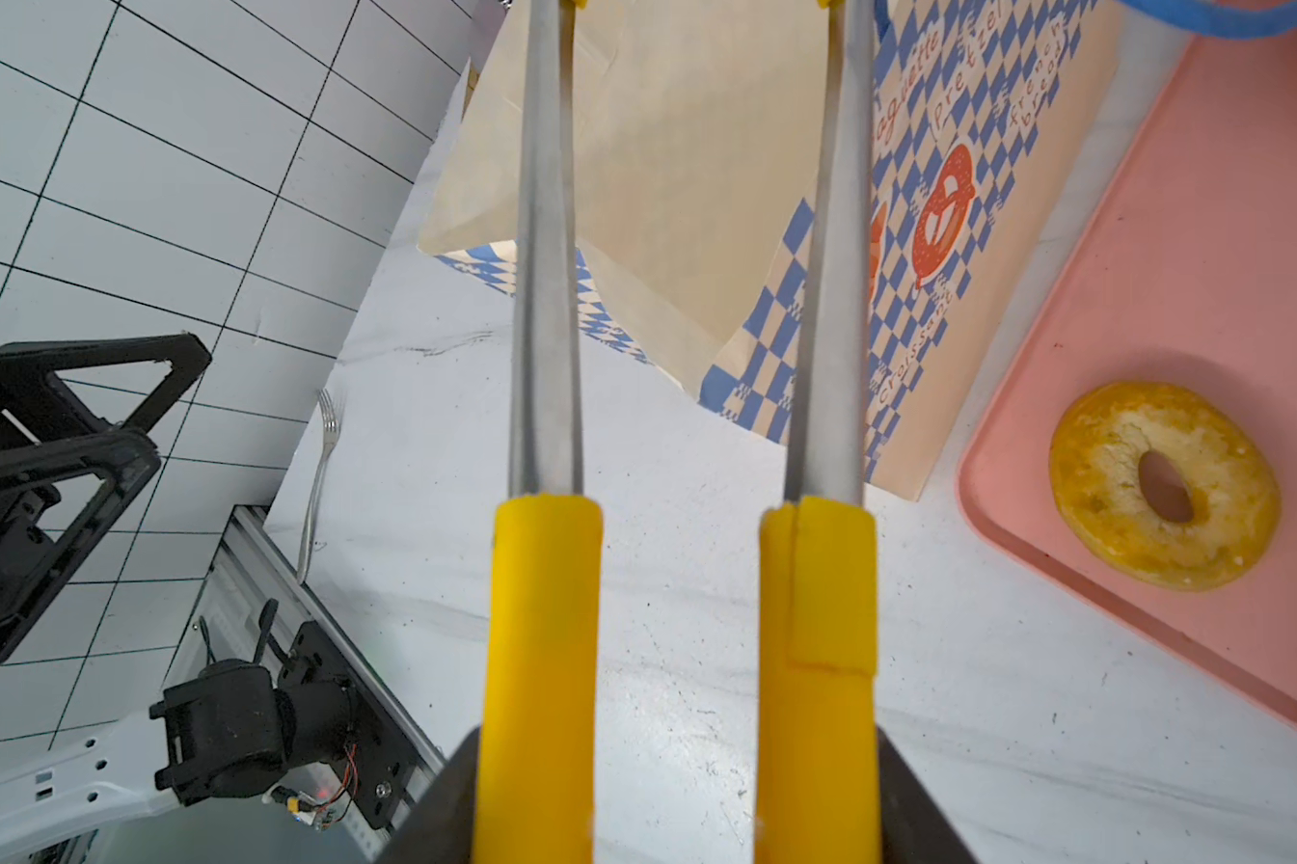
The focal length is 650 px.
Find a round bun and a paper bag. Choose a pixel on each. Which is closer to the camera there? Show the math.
Round bun: at (1135, 419), depth ≈ 32.2 cm
Paper bag: at (986, 49), depth ≈ 23.8 cm
Comparison: 23.8 < 32.2
Closer to the camera: paper bag
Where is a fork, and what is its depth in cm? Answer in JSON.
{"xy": [325, 403], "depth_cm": 72.6}
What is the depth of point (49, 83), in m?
0.54
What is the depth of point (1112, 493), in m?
0.32
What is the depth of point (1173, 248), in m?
0.36
